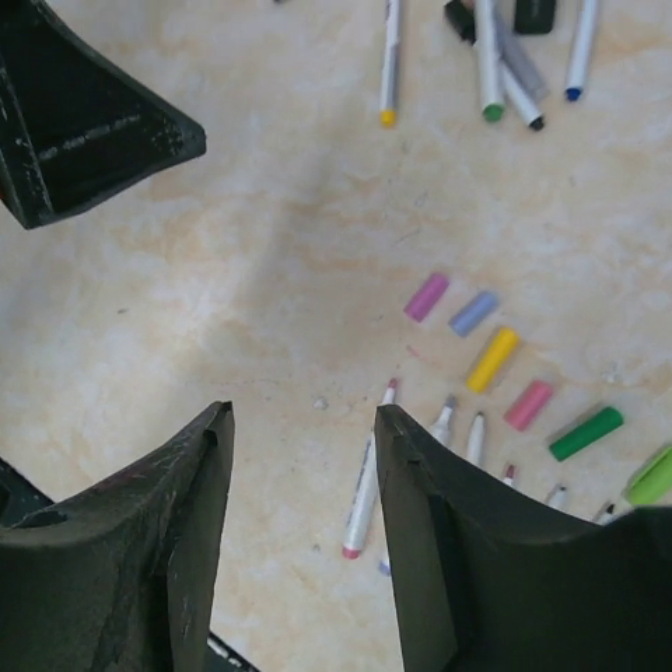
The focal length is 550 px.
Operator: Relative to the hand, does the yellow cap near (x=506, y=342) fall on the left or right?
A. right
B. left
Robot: A.
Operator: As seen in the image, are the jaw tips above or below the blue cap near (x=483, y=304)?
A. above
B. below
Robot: B.
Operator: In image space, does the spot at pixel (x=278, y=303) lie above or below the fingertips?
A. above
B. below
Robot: A.
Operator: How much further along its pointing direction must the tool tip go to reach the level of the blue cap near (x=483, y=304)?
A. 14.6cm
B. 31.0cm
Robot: A.
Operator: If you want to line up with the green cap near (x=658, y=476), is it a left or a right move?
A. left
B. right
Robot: B.
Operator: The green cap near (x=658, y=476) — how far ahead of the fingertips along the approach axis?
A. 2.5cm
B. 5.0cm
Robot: B.
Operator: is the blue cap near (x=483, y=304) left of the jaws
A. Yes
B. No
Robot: B.
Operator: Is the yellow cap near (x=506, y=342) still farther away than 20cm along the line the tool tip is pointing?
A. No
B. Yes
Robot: A.
